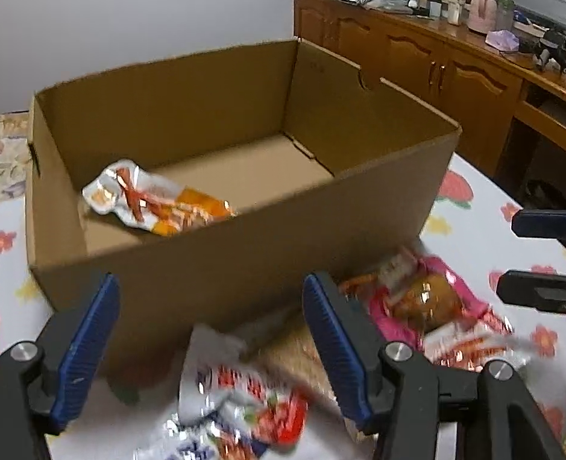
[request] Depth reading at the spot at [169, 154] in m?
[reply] 0.392 m.
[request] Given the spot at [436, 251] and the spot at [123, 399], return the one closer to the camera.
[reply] The spot at [123, 399].
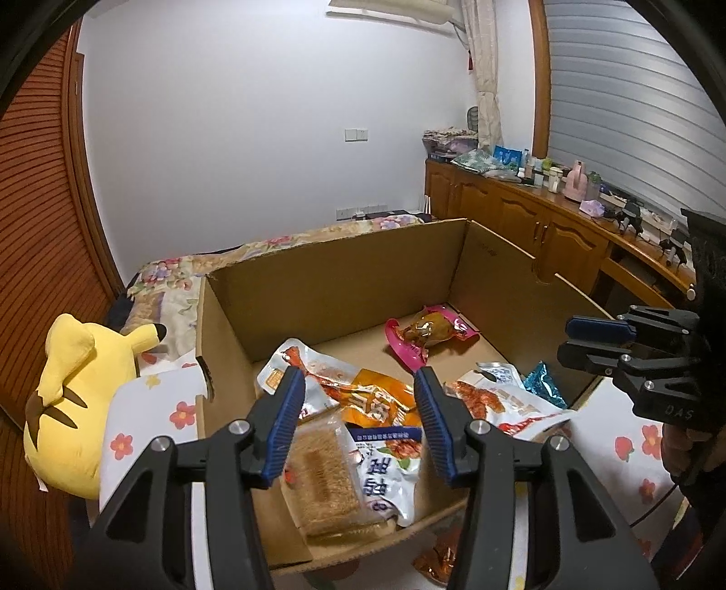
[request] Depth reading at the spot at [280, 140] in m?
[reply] 1.542 m.
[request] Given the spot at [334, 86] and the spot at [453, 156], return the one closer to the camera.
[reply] The spot at [334, 86].
